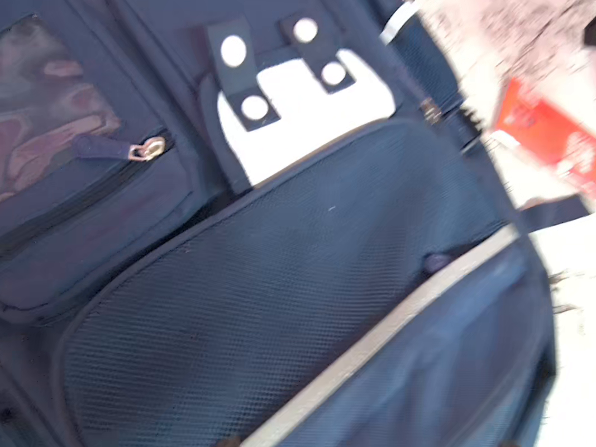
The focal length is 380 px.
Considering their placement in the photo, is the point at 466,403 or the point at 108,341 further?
the point at 108,341

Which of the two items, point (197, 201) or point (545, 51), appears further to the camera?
point (545, 51)

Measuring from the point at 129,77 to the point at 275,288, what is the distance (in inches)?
5.61

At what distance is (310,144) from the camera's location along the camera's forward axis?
0.23 m

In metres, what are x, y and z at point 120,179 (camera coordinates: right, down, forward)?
(-0.092, -0.021, 0.227)

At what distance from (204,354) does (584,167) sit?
0.42m

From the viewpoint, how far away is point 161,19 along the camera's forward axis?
253 millimetres

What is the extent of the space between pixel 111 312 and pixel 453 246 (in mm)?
185

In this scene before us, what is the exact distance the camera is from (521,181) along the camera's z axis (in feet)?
1.16

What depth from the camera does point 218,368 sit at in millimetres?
191

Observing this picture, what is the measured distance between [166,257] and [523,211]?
0.31 meters

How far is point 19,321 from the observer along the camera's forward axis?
208 mm

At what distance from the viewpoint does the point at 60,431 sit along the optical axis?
19.3 centimetres

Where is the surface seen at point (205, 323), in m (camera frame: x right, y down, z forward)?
(-0.044, 0.047, 0.197)

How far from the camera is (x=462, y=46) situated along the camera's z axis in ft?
1.28

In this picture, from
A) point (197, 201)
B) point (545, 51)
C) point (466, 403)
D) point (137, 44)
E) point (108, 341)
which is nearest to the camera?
point (466, 403)

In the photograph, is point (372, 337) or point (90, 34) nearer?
point (372, 337)

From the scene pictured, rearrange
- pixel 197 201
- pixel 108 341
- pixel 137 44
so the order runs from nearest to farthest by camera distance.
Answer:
pixel 108 341, pixel 197 201, pixel 137 44

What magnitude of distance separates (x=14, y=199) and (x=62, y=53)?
8.2 centimetres

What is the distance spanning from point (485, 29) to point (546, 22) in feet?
0.32

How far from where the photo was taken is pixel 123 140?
234 millimetres

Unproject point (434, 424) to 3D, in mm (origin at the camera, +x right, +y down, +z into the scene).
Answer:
(69, 95, 175)

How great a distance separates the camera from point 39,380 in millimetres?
202
